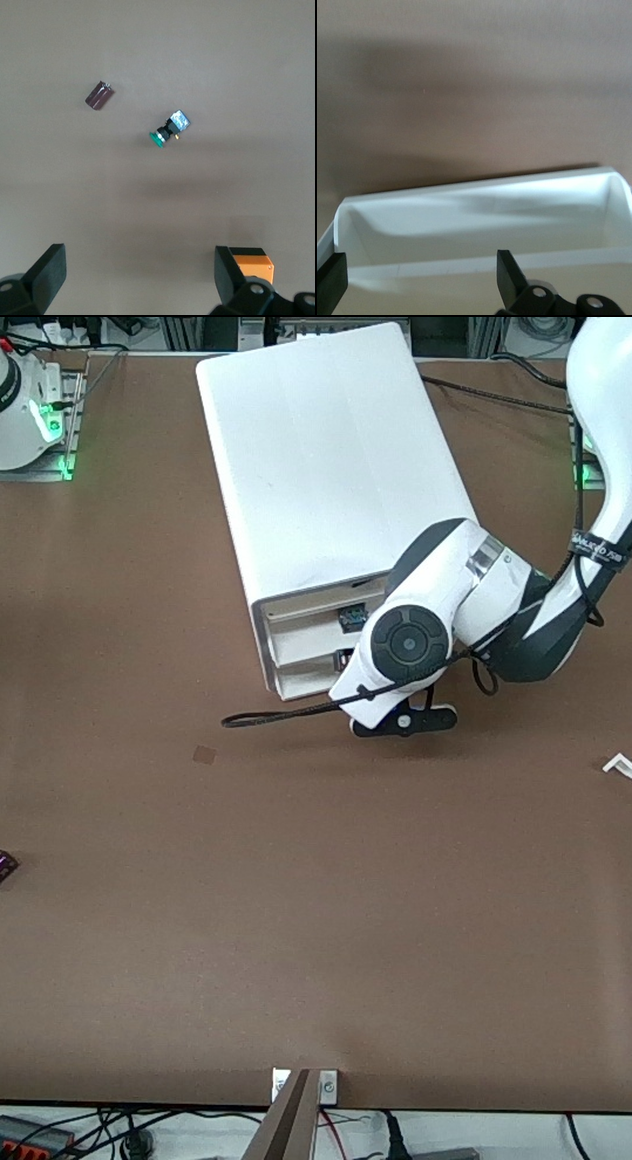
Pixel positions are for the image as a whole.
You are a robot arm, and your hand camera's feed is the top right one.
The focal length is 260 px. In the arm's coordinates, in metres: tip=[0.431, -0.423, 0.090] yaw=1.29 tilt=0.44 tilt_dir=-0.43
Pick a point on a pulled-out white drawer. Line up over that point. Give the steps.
Pulled-out white drawer: pixel (489, 223)
Spot straight below the gripper: (435, 174)
Error right in the image: about 0.054 m
Error up in the image: about -0.039 m
Image right, in the arm's axes = (cos(yaw), sin(yaw)) = (cos(1.29), sin(1.29)) = (0.277, 0.961)
Image up, in the arm's axes = (-sin(yaw), cos(yaw)) = (-0.961, 0.277)
Move = error right * image right + error up * image up = 0.054 * (0.277, 0.961) + (-0.039) * (-0.961, 0.277) = (0.052, 0.041) m
New position = tip + move = (0.431, -0.423) + (0.052, 0.041) = (0.483, -0.382) m
Distance to move = sqrt(0.052^2 + 0.041^2) = 0.066 m
Lined up to begin with (within 0.02 m)? 0.066 >= 0.02, so no
